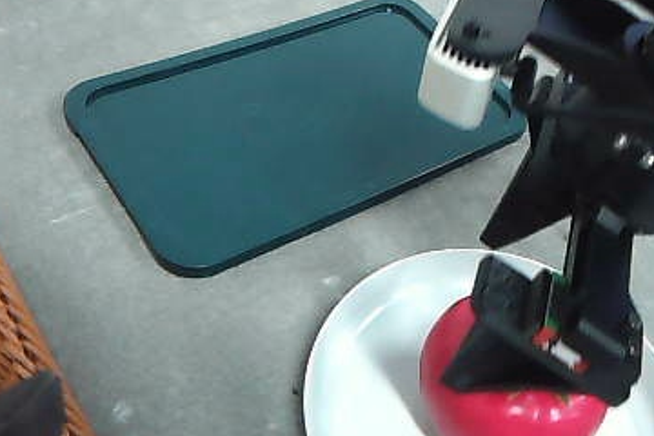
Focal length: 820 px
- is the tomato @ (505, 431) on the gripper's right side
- yes
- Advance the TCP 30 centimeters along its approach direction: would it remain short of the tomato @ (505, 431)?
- no
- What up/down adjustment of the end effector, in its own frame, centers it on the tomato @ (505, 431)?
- down: 14.6 centimeters
